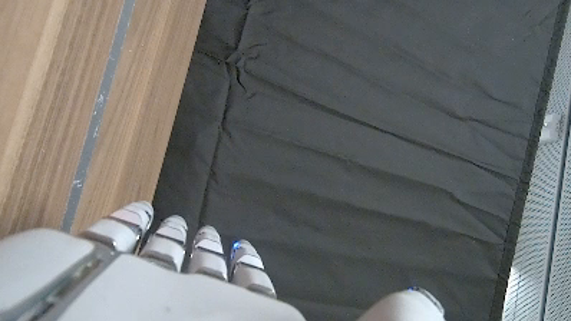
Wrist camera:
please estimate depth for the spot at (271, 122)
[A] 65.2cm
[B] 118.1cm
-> A
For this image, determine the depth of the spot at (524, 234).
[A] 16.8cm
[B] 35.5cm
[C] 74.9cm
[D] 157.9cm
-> D
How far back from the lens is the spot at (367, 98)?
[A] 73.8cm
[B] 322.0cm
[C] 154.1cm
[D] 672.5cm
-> A
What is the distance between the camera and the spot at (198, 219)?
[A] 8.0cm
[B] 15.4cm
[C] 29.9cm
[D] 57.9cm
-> D
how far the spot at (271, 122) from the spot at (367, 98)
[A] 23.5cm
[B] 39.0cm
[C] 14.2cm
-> A
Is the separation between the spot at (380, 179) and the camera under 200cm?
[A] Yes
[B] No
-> A
